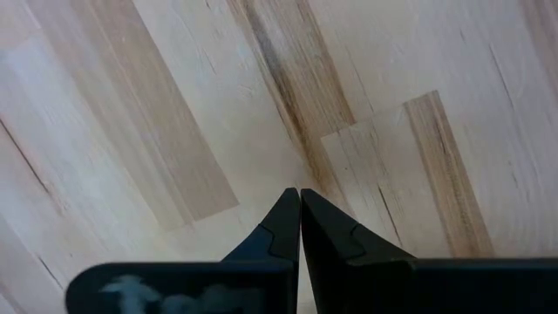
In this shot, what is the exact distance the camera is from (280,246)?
0.212 ft

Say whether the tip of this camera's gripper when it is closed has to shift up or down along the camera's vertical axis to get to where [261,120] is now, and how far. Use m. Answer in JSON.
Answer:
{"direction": "up", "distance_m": 0.033}

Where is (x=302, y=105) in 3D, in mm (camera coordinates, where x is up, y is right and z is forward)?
(20, 9, 108)

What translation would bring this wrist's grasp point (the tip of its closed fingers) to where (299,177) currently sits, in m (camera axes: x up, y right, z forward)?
(0.010, -0.002, 0.008)

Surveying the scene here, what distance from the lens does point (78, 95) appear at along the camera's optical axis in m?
0.126

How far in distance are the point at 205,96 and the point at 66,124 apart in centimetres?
7.2

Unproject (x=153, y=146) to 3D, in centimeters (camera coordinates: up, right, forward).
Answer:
(0.5, -5.5, 12.6)

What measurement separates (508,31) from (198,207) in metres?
0.133

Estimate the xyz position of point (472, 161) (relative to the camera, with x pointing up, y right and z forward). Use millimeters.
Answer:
(-2, 70, 102)

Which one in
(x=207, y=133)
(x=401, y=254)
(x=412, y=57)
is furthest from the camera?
(x=207, y=133)

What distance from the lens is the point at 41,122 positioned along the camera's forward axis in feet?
0.439

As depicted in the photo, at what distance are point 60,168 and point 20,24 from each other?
65 mm

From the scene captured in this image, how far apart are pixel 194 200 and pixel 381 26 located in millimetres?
103

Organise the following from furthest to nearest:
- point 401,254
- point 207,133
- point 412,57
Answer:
point 207,133, point 412,57, point 401,254

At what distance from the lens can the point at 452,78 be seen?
96 millimetres

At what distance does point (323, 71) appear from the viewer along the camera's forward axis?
0.103 m

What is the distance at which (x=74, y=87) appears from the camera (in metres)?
0.125

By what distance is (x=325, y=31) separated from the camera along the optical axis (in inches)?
3.92

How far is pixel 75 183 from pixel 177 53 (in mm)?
86

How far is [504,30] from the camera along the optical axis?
8.9 centimetres

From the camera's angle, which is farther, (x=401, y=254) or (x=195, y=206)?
(x=195, y=206)

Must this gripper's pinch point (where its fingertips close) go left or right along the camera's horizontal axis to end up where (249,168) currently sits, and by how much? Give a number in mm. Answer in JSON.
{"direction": "left", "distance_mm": 23}

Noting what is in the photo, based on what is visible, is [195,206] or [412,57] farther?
[195,206]

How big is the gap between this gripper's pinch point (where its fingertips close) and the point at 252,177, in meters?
0.027

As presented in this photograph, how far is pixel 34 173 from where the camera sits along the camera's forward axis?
14.3 centimetres

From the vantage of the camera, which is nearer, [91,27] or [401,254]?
[401,254]

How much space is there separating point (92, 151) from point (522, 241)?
0.606 feet
